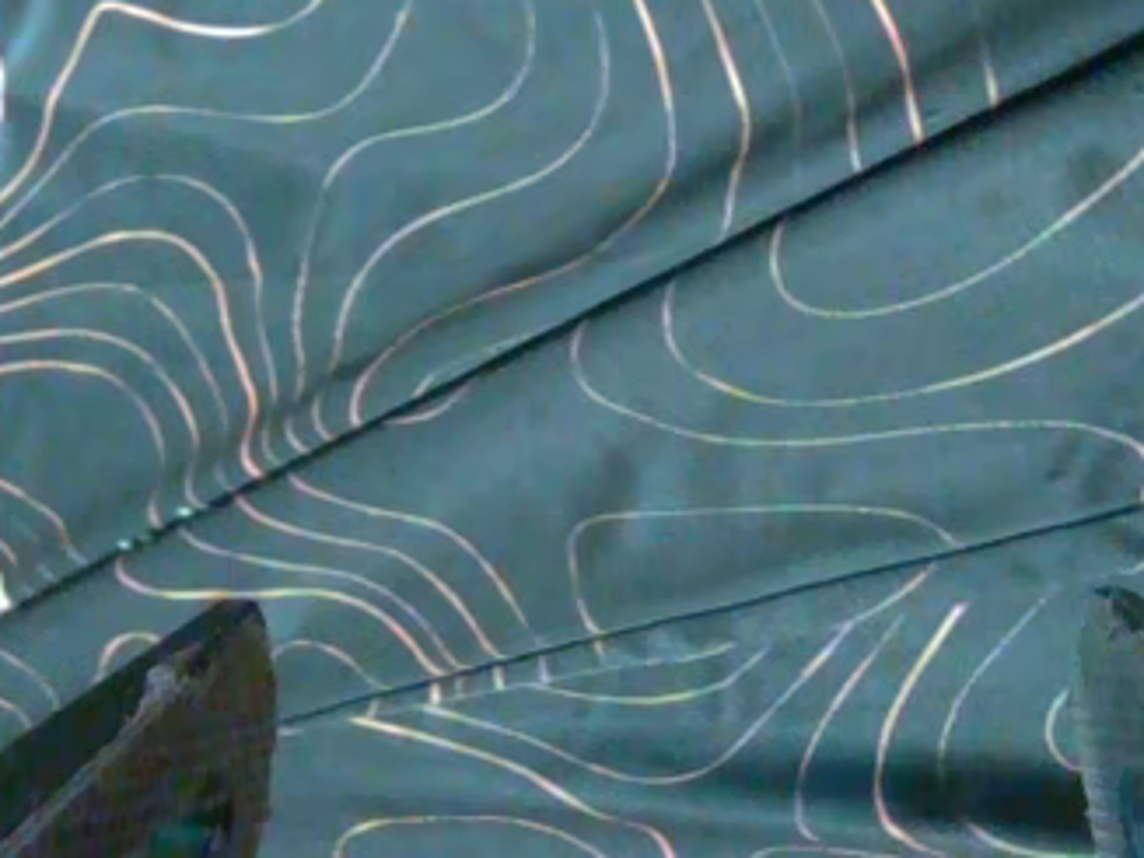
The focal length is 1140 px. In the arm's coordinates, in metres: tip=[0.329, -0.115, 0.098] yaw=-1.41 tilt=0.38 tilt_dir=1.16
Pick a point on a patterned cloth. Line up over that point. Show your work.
Patterned cloth: at (641, 169)
Spot straight below the gripper: (867, 341)
Error right in the image: about -0.041 m
Error up in the image: about 0.028 m
Image right, in the arm's axes = (cos(yaw), sin(yaw)) = (cos(-1.41), sin(-1.41)) = (0.160, -0.987)
Image up, in the arm's axes = (-sin(yaw), cos(yaw)) = (0.987, 0.160)
Move = error right * image right + error up * image up = -0.041 * (0.160, -0.987) + 0.028 * (0.987, 0.160) = (0.021, 0.045) m
Goal = tip + move = (0.329, -0.115) + (0.021, 0.045) = (0.350, -0.070) m
Distance to move = sqrt(0.021^2 + 0.045^2) = 0.050 m
Already lined up (within 0.02 m)? 0.050 >= 0.02, so no
